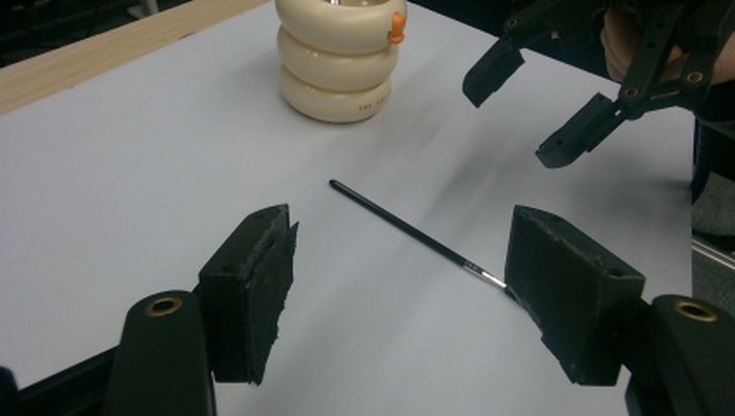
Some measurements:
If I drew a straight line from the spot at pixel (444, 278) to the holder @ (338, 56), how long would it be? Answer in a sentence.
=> Between the spot at pixel (444, 278) and the holder @ (338, 56), the distance is 177 millimetres.
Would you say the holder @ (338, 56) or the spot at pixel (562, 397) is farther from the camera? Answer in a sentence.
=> Looking at the holder @ (338, 56) and the spot at pixel (562, 397), the one further back is the holder @ (338, 56).
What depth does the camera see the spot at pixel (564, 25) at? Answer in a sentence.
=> Measured from the camera, the spot at pixel (564, 25) is 210 millimetres away.
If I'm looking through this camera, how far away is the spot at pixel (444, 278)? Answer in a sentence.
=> The picture puts the spot at pixel (444, 278) at a depth of 246 millimetres.
